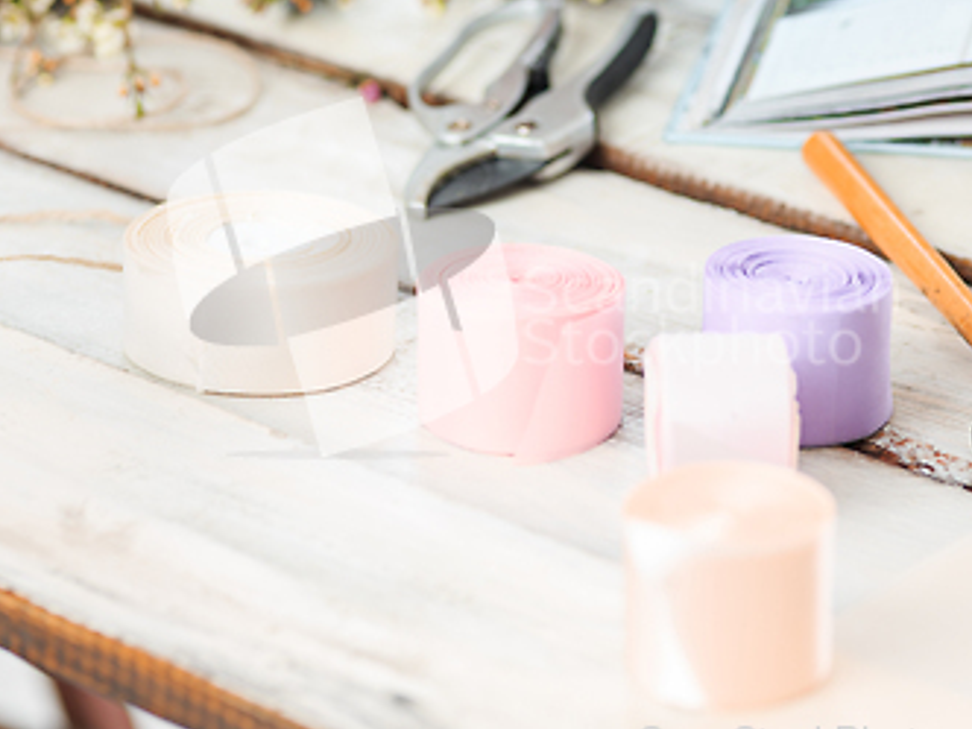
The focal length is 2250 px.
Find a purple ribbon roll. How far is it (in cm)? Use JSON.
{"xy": [812, 323], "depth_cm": 89.1}
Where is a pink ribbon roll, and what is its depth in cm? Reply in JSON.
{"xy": [727, 584], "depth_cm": 74.9}
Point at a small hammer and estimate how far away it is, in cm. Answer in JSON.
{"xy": [967, 320], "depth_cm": 98.4}
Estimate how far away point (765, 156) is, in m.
1.162
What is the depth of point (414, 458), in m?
0.903
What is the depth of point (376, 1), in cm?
138.2
